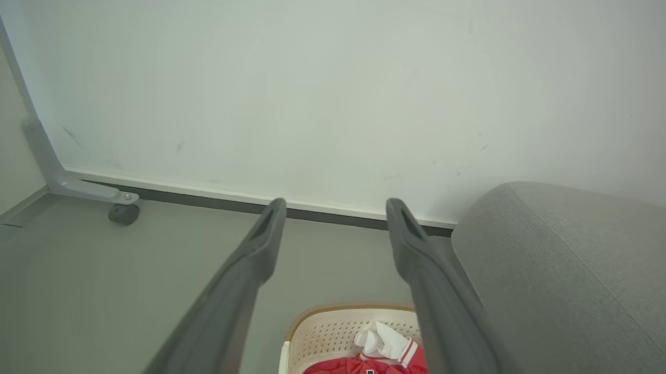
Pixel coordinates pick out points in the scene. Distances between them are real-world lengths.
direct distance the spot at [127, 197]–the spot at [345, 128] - 22.7 in
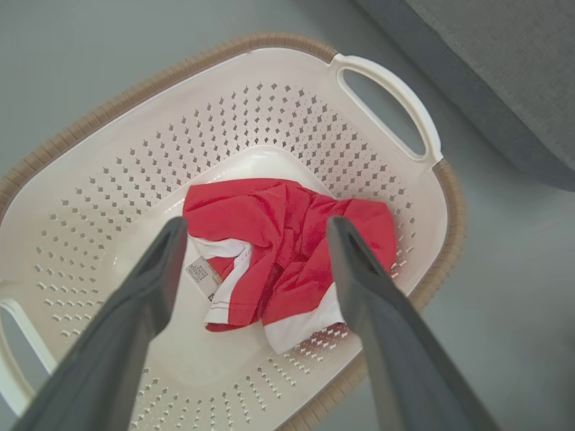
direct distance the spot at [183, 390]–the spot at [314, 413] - 5.9 in
